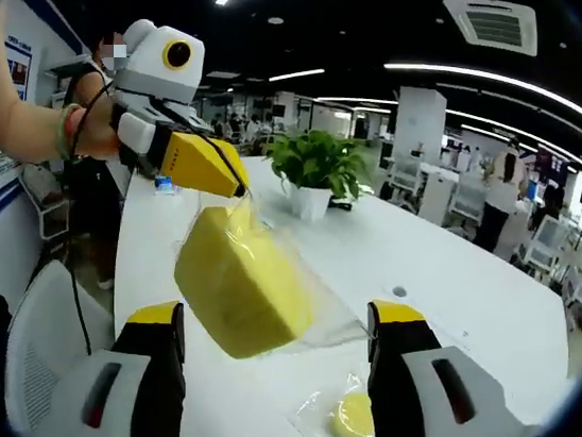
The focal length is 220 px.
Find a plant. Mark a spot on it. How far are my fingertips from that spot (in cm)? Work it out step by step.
Where the fingertips would meet: pixel (294, 298), depth: about 12.8 cm
Plant: pixel (314, 160), depth: about 69.3 cm
Ahead = object depth - fingertip depth = 69.3 - 12.8 = 56.5 cm
Right of the fingertips: about 11.4 cm
Down from the fingertips: about -20.4 cm
Distance = sqrt(ahead^2 + right^2 + down^2) = sqrt(56.5^2 + 11.4^2 + (-20.4)^2) = 61.1 cm
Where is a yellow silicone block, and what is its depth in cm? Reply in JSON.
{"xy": [242, 287], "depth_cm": 10.8}
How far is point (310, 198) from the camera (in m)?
0.76
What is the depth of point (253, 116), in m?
5.85
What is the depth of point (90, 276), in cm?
124.4
